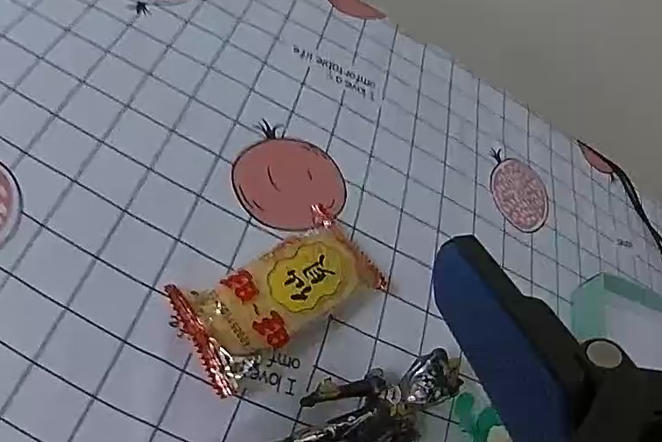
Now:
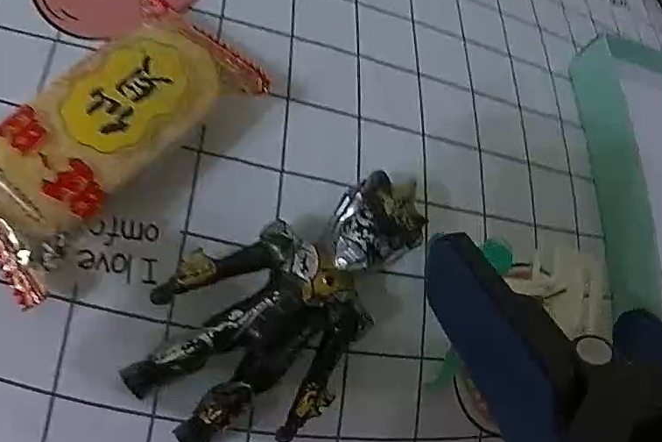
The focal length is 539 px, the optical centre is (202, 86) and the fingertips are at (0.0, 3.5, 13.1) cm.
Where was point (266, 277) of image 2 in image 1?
[364, 401]
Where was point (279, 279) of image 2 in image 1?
[376, 402]
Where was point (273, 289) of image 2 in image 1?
[371, 407]
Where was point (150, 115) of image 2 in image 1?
[320, 293]
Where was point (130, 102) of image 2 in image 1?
[310, 282]
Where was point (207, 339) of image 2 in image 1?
[331, 430]
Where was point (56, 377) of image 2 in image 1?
out of view
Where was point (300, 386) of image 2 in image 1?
out of view
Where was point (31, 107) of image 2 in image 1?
[248, 272]
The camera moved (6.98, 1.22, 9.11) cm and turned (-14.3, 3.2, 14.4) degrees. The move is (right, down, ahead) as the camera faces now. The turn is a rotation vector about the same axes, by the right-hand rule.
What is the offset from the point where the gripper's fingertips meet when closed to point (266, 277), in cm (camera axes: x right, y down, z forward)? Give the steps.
Match in image 1: (364, 401)
Lens distortion: too large to triangulate
Depth by eye ~ 16.0 cm
Right of the camera ~ 2.0 cm
Down from the camera ~ 6.0 cm
From the fingertips = (right, down, depth) - fingertips = (2.0, 6.0, 16.0) - (0.0, 3.5, 13.1) = (2.0, 2.5, 2.9) cm
Between the fingers? no
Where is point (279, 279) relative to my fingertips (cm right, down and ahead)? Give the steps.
Match in image 1: (376, 402)
Lens distortion: too large to triangulate
Depth by eye ~ 13.7 cm
Right of the camera ~ 2.1 cm
Down from the camera ~ 5.2 cm
From the fingertips = (right, down, depth) - fingertips = (2.1, 5.2, 13.7) - (0.0, 3.5, 13.1) = (2.1, 1.7, 0.6) cm
Between the fingers? maybe
